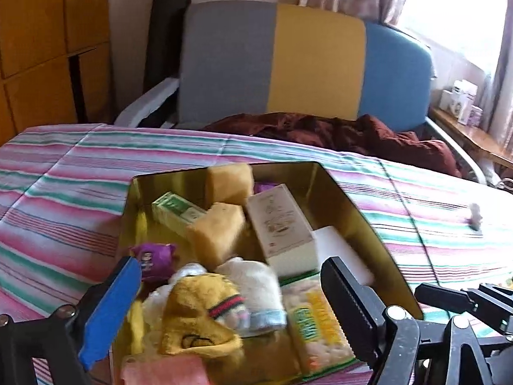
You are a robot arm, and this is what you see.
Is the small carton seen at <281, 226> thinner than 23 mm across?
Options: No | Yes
No
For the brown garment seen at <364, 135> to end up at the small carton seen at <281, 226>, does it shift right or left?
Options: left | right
left
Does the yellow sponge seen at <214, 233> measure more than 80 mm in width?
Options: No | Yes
No
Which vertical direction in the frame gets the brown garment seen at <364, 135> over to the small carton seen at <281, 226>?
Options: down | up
down
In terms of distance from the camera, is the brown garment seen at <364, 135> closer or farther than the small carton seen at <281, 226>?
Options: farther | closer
farther
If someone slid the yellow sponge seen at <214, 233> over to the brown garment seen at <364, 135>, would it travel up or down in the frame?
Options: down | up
up
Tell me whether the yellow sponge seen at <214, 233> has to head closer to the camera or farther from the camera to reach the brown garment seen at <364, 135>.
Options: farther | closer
farther
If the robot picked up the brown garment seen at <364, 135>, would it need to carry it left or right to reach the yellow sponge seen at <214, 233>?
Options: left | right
left
